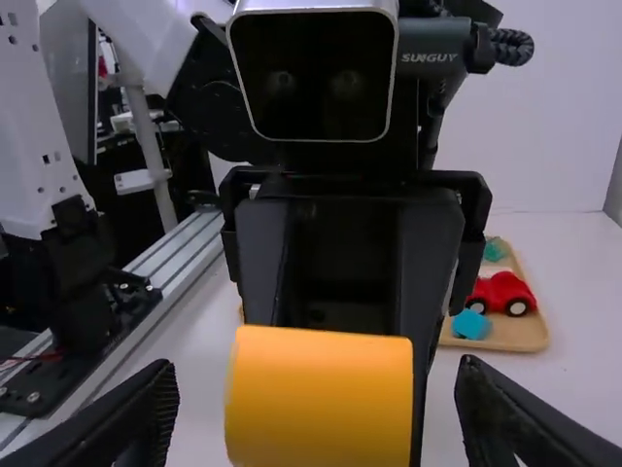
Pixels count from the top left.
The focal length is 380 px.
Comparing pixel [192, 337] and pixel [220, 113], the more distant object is pixel [192, 337].
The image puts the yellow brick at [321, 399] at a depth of 6.2cm.
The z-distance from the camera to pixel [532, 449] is 6.2cm.
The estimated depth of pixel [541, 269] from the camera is 55.9cm.
